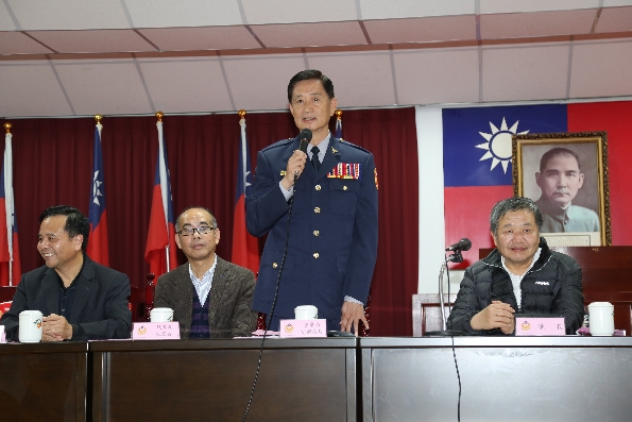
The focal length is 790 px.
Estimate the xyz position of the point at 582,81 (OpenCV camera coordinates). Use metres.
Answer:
(1.72, -0.83, 5.11)

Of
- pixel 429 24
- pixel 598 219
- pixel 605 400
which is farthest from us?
pixel 598 219

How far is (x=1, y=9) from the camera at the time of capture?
14.0ft

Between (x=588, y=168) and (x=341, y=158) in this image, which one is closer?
(x=341, y=158)

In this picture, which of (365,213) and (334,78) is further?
(334,78)

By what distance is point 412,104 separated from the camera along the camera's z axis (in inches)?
210

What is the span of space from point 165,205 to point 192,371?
11.1 feet

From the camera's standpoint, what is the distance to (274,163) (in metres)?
2.61

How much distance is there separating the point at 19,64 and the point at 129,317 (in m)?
3.18

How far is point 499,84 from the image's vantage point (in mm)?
5157

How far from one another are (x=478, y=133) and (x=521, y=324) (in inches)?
132

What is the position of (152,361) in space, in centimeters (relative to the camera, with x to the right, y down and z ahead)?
(-43, 39, 207)

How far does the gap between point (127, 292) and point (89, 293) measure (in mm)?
136

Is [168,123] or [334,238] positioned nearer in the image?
[334,238]

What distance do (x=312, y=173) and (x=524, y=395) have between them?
1.01 metres

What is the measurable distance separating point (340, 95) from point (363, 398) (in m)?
3.55

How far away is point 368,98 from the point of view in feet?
17.4

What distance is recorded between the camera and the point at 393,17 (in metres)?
4.11

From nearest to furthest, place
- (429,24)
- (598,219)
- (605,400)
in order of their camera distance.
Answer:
(605,400) < (429,24) < (598,219)

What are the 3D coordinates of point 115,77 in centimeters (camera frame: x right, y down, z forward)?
(-136, -91, 539)

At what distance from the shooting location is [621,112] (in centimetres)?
518

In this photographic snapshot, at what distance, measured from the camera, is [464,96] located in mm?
5232

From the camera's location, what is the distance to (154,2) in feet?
13.8
